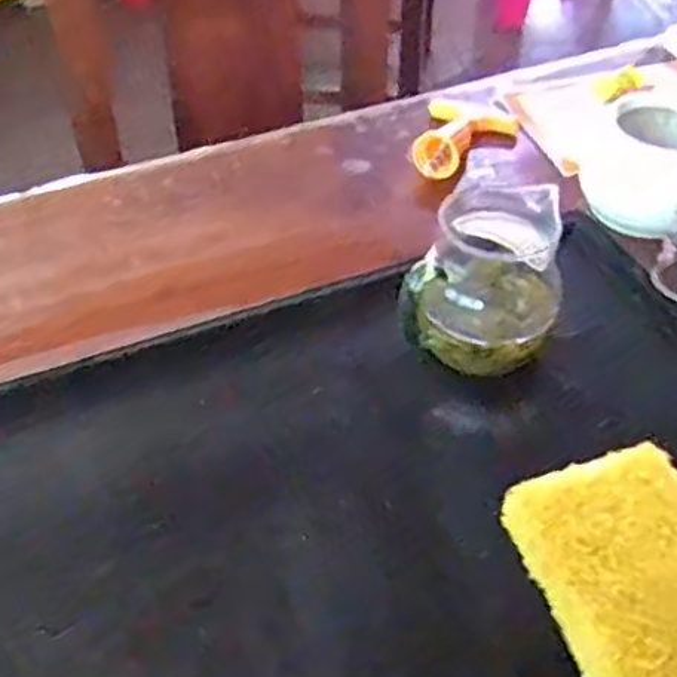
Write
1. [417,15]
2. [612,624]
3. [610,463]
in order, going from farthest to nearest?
[417,15]
[610,463]
[612,624]

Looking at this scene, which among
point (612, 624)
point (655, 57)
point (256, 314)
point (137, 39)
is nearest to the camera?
point (612, 624)

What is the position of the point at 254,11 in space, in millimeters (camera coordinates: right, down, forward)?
(-106, -412, 1123)

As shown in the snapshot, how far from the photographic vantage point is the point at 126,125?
1145mm

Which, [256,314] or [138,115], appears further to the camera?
[138,115]

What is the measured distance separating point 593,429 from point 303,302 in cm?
22.0

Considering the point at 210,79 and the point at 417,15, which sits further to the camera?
the point at 417,15

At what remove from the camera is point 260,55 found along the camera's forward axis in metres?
1.16

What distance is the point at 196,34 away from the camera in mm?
1148

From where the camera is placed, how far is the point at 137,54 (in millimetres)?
1094

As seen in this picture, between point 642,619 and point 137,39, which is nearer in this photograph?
point 642,619

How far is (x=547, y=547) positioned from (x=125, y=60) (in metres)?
0.90

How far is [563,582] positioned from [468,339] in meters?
0.20

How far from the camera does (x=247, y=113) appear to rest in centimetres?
120.8

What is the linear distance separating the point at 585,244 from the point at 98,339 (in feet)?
1.19

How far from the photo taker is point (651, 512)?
0.40 metres

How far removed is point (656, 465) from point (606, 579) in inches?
2.47

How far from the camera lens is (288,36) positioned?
1.16 m

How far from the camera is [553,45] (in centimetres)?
266.6

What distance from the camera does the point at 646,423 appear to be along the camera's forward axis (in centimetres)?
63.8

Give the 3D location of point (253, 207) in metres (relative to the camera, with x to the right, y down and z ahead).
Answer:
(-0.068, -0.104, 0.710)

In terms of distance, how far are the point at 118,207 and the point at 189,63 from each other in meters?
0.53

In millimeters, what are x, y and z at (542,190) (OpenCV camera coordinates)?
(127, -92, 561)
